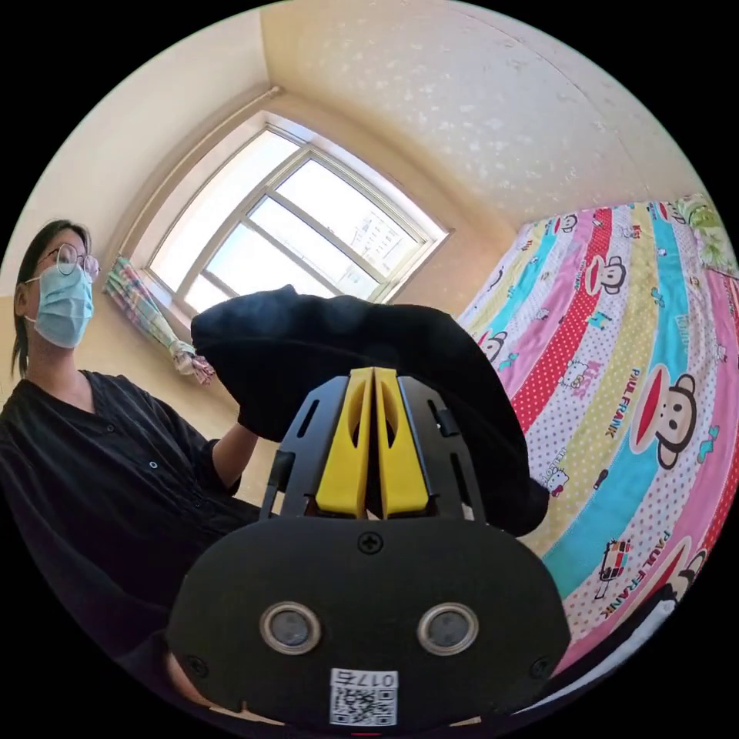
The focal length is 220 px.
Guess how far the surface at (x=447, y=306) is from the lens.
Options: 8.8 feet | 16.5 feet | 30.8 feet | 4.7 feet
4.7 feet
From the camera, how far is the surface at (x=485, y=208)?
Options: 0.8 feet | 3.6 feet | 1.7 feet
3.6 feet
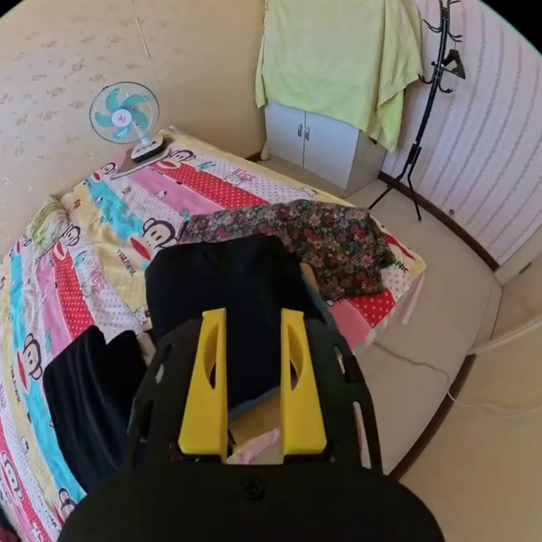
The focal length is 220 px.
Guess how far the surface at (x=115, y=157) is from the lens.
Options: 0.9 feet | 1.9 feet | 3.7 feet | 0.5 feet
3.7 feet
From the camera, how far is the surface at (x=56, y=352)?
Options: 2.8 feet | 1.4 feet
1.4 feet
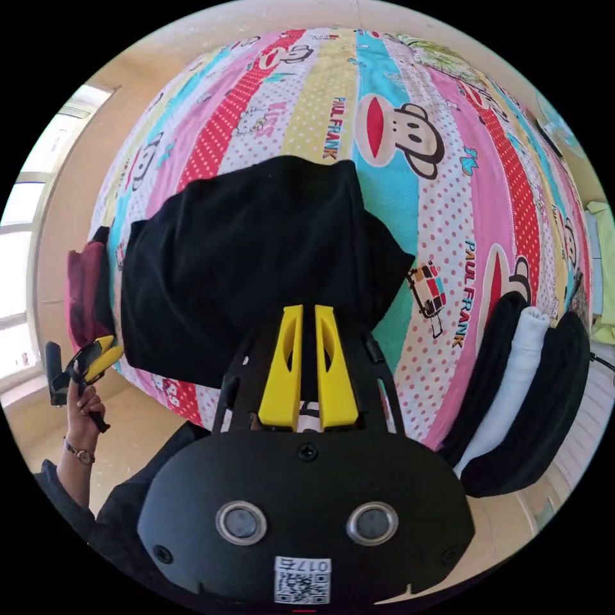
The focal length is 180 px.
Guess how far the surface at (x=454, y=255) is from the lens.
Options: 0.7 feet | 0.3 feet | 0.4 feet | 1.0 feet
0.7 feet
From the camera, how far is the surface at (x=190, y=393)?
Options: 0.9 feet | 0.4 feet | 0.6 feet
0.9 feet
